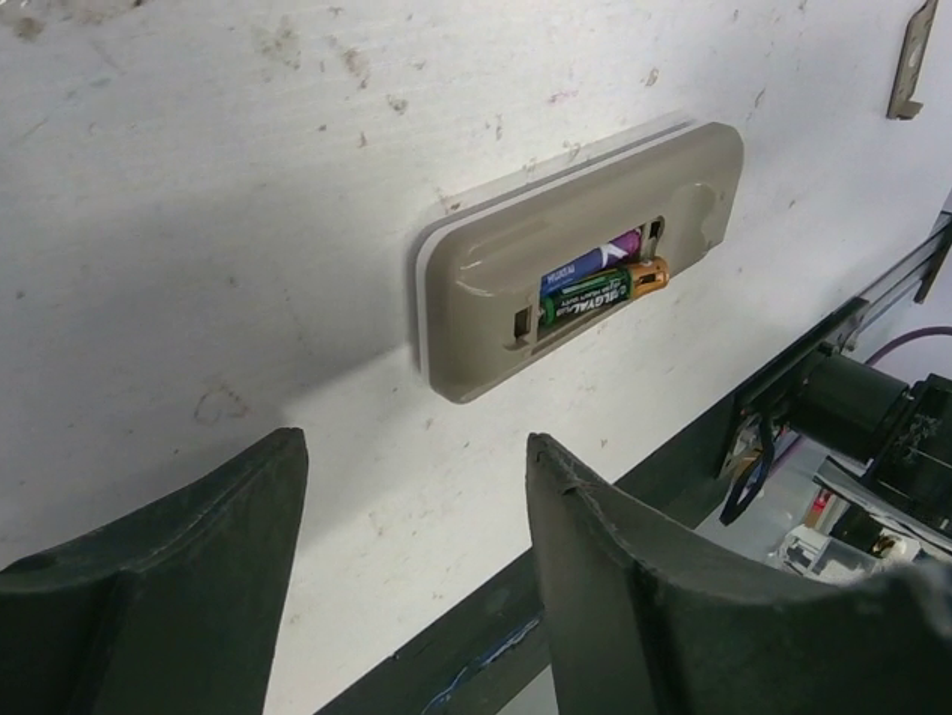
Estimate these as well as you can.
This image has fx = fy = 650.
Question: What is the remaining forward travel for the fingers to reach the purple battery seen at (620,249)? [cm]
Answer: 6.3 centimetres

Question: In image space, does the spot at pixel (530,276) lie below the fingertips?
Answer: no

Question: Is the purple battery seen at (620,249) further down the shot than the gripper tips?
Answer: no

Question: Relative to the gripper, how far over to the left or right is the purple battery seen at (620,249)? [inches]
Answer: 2.2 inches to the right

